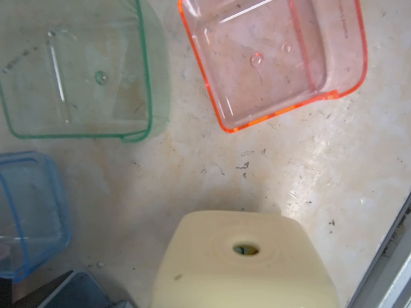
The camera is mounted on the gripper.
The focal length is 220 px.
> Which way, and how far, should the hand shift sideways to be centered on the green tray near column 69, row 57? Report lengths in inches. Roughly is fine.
left: 3 in
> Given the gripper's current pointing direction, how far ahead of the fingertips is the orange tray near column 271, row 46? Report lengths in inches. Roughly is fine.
2 in
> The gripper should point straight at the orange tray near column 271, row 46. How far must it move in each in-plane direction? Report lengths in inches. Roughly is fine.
right: 1 in / up: 4 in
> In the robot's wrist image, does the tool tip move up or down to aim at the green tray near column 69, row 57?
up
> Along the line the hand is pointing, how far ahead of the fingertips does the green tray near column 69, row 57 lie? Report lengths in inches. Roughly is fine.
2 in
